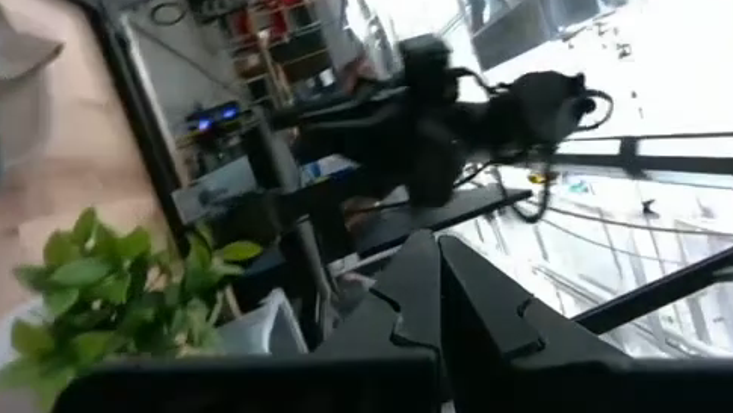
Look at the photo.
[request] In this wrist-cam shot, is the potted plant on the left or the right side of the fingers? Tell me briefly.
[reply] Confirmed: left.
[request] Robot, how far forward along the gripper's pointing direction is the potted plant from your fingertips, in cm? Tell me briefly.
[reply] 15.3 cm forward.
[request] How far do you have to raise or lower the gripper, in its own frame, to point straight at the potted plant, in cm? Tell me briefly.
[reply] About 12.1 cm down.
